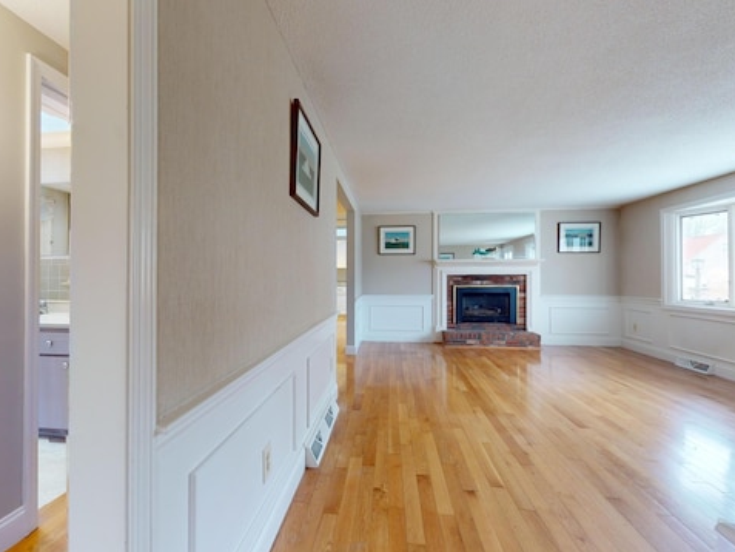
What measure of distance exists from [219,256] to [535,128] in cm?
259

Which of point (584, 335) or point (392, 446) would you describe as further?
point (584, 335)

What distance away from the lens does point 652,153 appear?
3.41m

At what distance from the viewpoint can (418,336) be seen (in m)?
6.10

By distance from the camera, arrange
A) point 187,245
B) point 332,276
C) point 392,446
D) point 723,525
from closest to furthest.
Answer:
point 723,525 → point 187,245 → point 392,446 → point 332,276

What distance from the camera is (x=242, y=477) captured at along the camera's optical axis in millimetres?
1190

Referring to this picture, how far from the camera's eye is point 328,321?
274 cm

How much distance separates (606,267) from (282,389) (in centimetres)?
602

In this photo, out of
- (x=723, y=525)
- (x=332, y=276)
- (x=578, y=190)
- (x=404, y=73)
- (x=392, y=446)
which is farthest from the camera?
(x=578, y=190)

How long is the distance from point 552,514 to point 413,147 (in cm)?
257

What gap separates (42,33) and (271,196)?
125cm

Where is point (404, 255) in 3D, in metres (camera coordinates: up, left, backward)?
(0.34, -0.58, -6.14)

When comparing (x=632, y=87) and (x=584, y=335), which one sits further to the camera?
(x=584, y=335)

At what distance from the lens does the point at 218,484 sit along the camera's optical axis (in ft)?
3.32

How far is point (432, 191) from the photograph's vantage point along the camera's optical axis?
15.5 feet

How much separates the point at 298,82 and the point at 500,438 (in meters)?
2.50

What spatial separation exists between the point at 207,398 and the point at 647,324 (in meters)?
6.14

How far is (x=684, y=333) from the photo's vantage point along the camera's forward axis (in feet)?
15.5

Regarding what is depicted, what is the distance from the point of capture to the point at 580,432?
8.68 ft

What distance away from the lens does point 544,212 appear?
238 inches

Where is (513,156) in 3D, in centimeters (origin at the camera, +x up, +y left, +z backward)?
(107, -129, -342)

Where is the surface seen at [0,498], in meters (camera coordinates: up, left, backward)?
(-0.86, 1.42, -1.31)

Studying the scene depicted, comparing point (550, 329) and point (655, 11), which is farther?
point (550, 329)
